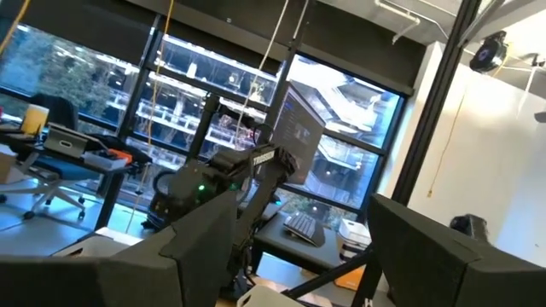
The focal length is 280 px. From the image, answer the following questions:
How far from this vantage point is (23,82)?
3272 millimetres

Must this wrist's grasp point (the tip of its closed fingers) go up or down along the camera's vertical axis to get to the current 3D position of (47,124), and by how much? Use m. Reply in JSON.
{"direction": "up", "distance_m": 0.267}

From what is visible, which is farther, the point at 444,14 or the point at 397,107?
the point at 397,107

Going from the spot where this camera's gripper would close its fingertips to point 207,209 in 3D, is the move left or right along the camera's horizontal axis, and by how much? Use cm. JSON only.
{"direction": "left", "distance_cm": 3.1}

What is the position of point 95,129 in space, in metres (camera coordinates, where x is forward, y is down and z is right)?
(3.357, -0.332, -2.206)

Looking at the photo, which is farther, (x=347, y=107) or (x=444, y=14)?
(x=347, y=107)

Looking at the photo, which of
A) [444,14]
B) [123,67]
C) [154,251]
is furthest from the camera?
[123,67]

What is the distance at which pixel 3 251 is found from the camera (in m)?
1.996

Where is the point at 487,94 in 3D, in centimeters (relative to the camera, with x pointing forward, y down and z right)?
(301.8, -68.7, 234.7)

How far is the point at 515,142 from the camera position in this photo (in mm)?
3006

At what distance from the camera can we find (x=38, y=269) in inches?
1.37

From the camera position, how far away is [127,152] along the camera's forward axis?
231.9 cm

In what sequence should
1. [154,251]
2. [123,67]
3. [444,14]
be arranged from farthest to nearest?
[123,67], [444,14], [154,251]

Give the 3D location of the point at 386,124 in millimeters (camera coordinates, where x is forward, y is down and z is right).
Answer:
(3712, -423, 1490)

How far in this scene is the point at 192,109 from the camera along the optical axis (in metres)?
3.459

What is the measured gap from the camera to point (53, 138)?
1859 mm

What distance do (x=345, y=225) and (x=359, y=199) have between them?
44.1cm

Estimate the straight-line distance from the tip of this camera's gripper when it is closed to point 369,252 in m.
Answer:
0.714

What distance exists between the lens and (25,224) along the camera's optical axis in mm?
2411

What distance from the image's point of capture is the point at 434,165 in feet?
9.928

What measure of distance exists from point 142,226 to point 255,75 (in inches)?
86.27

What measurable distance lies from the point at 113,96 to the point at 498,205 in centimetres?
463.6

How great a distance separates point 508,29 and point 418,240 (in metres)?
3.657

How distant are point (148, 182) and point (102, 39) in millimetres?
1783

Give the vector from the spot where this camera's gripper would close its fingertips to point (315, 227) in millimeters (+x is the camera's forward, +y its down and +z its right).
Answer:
(1381, 365, 204)

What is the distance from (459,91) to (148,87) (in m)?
3.632
